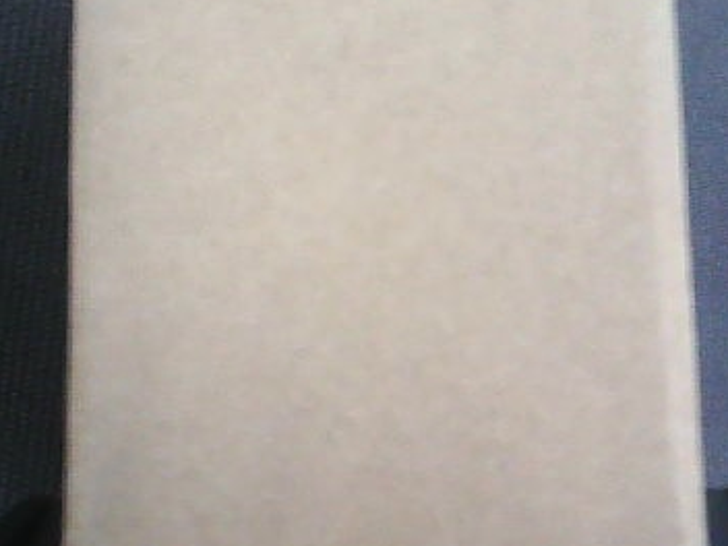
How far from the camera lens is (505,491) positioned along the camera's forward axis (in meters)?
0.07

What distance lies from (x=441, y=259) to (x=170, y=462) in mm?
26

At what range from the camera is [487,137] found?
0.260ft

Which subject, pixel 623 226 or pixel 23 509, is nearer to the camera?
pixel 623 226

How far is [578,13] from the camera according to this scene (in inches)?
3.19

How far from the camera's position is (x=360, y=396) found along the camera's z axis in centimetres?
7.7

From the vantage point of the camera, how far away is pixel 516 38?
0.08m

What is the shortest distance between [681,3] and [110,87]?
0.23m

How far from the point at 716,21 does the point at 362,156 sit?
9.11 inches

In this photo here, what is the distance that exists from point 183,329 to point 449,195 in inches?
0.91

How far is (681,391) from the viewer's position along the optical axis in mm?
76

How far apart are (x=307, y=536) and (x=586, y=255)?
0.03 m

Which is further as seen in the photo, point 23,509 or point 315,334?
point 23,509

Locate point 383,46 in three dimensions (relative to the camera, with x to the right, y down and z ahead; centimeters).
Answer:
(0.2, -1.8, 8.1)

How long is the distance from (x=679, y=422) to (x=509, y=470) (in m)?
0.01

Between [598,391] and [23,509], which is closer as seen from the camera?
[598,391]

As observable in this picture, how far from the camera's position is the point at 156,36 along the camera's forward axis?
0.272 ft

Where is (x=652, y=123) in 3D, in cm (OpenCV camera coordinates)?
(2.2, -1.2, 7.9)

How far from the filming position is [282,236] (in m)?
0.08

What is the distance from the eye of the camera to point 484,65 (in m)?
0.08

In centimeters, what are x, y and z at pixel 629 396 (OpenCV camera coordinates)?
(2.0, 0.9, 7.6)
